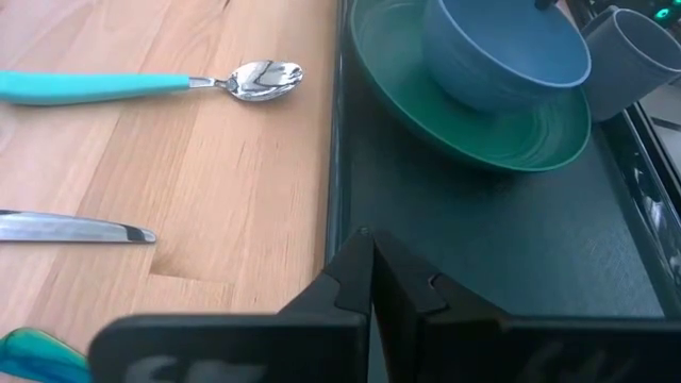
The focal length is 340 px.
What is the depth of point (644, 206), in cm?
34.8
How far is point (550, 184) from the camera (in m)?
0.33
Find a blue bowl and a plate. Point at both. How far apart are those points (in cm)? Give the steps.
Blue bowl: at (493, 44), depth ≈ 34.2 cm
Plate: at (533, 139), depth ≈ 32.6 cm
Offset across the image ≈ 10.4 cm
Depth offset = 34.2 - 32.6 = 1.6 cm
Total distance = √(offset across the image² + depth offset²) = √(10.4² + 1.6²) = 10.5 cm
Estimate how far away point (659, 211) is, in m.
0.34
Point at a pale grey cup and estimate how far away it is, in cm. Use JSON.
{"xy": [634, 49], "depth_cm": 32.2}
